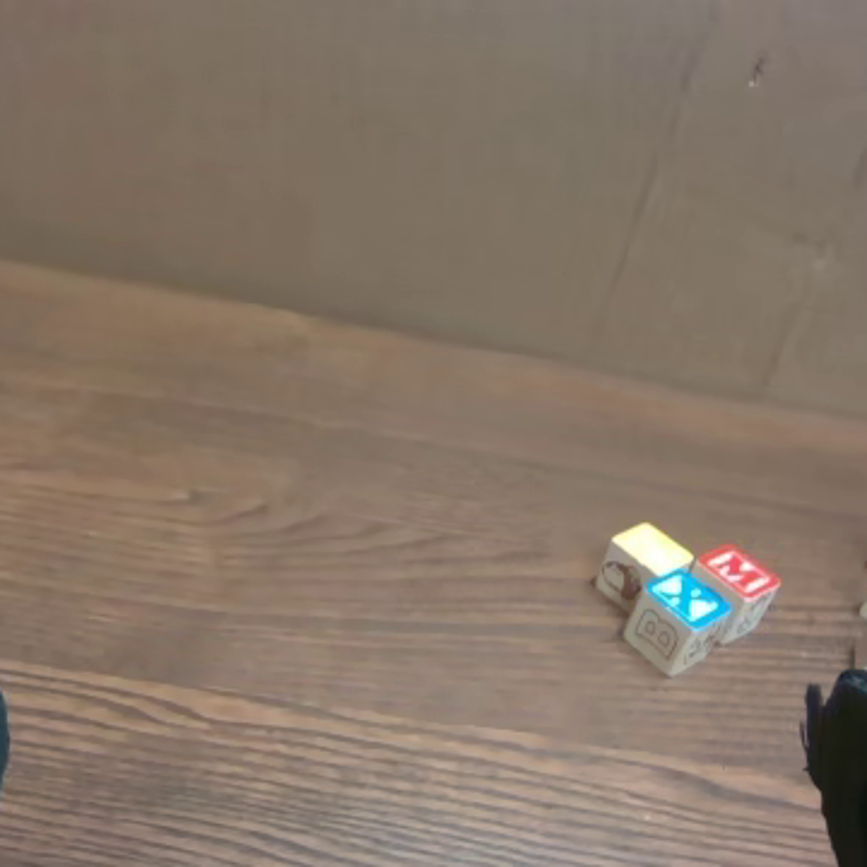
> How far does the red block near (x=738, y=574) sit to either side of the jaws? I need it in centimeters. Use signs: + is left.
-15.9
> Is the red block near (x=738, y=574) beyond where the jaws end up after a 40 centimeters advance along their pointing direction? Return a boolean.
false
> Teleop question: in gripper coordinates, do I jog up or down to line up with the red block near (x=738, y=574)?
down
